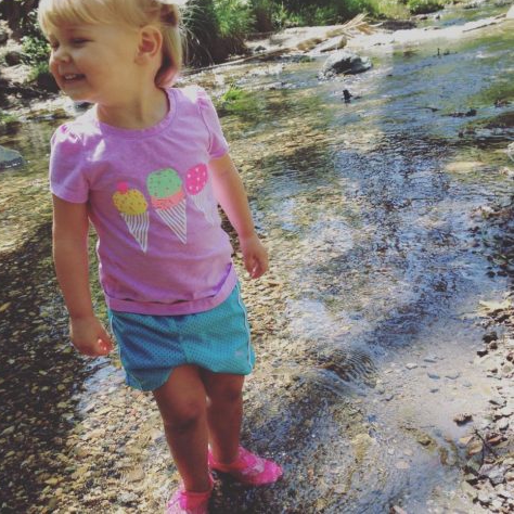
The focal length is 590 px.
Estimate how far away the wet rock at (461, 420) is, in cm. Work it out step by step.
Edges: (453, 421), (472, 417)
True size ≈ 5.5 cm
Size in the image = √((472 − 453)² + (421 − 417)²) = 19 px
Distance from the camera = focal length × true size / size in the image = 590 × 5.5 / 19 = 170.8 cm
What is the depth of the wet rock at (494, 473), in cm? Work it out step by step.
Edges: (479, 473), (506, 473)
True size ≈ 6.9 cm
Size in the image = 506 − 479 = 27 px
Distance from the camera = focal length × true size / size in the image = 590 × 6.9 / 27 = 150.8 cm
